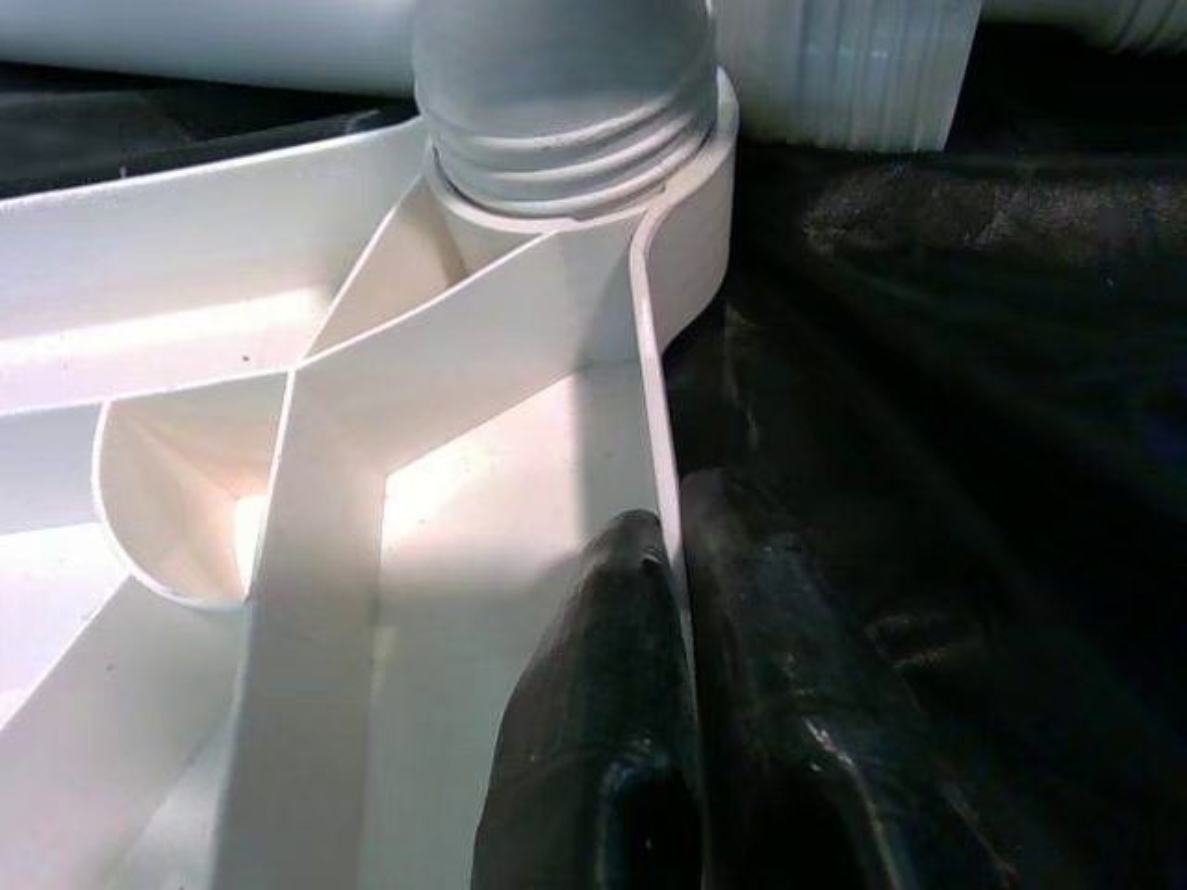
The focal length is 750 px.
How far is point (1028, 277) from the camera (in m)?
0.152
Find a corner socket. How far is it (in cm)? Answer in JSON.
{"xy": [566, 177], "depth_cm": 12.1}
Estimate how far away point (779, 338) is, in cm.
15.1
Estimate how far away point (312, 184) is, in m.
0.161
